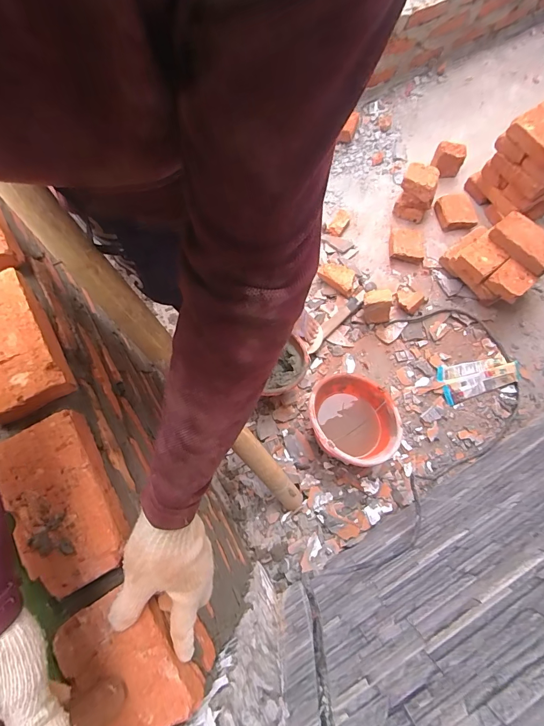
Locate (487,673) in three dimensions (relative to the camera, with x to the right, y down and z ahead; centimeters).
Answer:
(20.1, 29.0, 33.9)

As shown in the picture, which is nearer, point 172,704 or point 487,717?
point 487,717

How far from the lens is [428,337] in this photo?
1.190 meters

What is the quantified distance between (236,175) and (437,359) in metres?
1.125

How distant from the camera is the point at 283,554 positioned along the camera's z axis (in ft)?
3.126

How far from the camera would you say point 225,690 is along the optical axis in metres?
0.398

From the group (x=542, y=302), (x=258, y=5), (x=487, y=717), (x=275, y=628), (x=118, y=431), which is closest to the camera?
(x=258, y=5)

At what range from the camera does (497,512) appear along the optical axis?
660 millimetres

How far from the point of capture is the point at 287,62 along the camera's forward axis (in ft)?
0.483

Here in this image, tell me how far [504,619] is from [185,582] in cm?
34.4

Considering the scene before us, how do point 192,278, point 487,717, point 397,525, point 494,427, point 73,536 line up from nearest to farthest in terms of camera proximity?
point 192,278
point 487,717
point 73,536
point 397,525
point 494,427

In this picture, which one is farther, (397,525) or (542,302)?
(542,302)

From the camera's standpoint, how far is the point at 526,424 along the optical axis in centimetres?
107.2

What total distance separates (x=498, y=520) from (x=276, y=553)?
0.551 metres

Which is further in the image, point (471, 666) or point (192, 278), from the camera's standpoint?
point (471, 666)

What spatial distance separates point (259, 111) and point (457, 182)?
5.127 ft

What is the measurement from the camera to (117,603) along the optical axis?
14.13 inches

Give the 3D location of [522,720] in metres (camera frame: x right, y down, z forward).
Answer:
(0.193, 0.276, 0.280)

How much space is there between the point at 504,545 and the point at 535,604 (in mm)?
156

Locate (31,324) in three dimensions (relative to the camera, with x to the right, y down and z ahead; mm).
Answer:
(-314, -50, 475)

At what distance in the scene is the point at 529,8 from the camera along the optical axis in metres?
1.575

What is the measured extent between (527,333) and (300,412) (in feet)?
2.612

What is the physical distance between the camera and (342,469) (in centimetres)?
104.4
